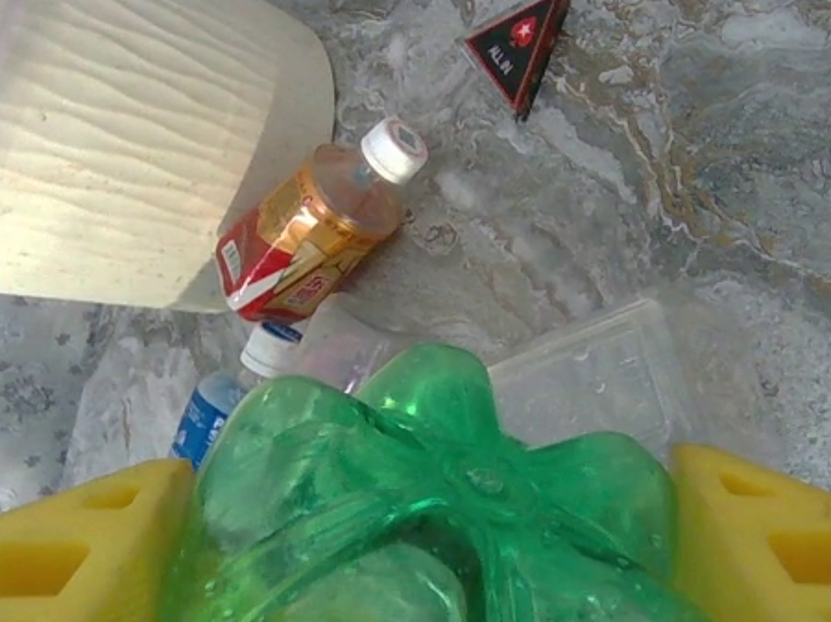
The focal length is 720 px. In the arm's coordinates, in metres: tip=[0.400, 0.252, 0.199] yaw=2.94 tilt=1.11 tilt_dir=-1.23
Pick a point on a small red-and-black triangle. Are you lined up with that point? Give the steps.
Small red-and-black triangle: at (523, 45)
Spot straight below the gripper: (424, 497)
Error right in the image ~ -0.090 m, after correcting for the viewing angle (in raw pixels, the point is right of the landing spot)
Error up in the image ~ 0.211 m
Image right, in the arm's axes = (cos(yaw), sin(yaw)) = (cos(2.94), sin(2.94)) = (-0.980, 0.200)
Image up, in the arm's axes = (-sin(yaw), cos(yaw)) = (-0.200, -0.980)
Move = error right * image right + error up * image up = -0.090 * (-0.980, 0.200) + 0.211 * (-0.200, -0.980) = (0.046, -0.225) m
Target = tip + move = (0.400, 0.252) + (0.046, -0.225) = (0.446, 0.027) m
Length of the move = sqrt(0.046**2 + (-0.225)**2) = 0.230 m
Lined up (within 0.02 m)? 0.230 >= 0.02, so no
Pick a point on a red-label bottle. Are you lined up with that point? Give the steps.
Red-label bottle: at (307, 233)
Spot straight below the gripper: (424, 497)
Error right in the image ~ -0.200 m
Error up in the image ~ 0.140 m
Image right, in the arm's axes = (cos(yaw), sin(yaw)) = (cos(2.94), sin(2.94)) = (-0.980, 0.200)
Image up, in the arm's axes = (-sin(yaw), cos(yaw)) = (-0.200, -0.980)
Move = error right * image right + error up * image up = -0.200 * (-0.980, 0.200) + 0.140 * (-0.200, -0.980) = (0.168, -0.177) m
Target = tip + move = (0.400, 0.252) + (0.168, -0.177) = (0.568, 0.075) m
Length of the move = sqrt(0.168**2 + (-0.177)**2) = 0.244 m
Lined up (within 0.02 m)? 0.244 >= 0.02, so no
